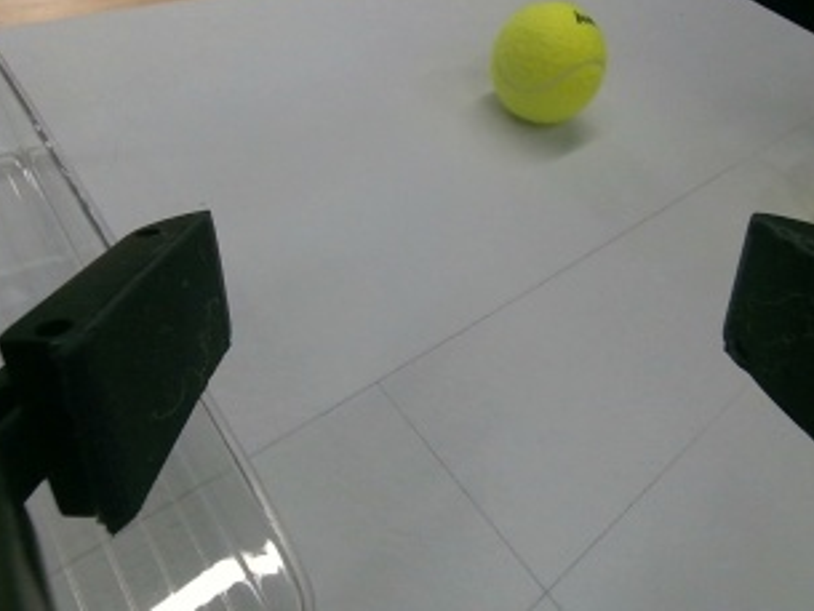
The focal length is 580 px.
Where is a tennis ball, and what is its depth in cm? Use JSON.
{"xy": [548, 54], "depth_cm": 30.6}
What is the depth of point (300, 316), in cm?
22.7
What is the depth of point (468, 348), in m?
0.234
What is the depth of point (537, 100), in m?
0.319
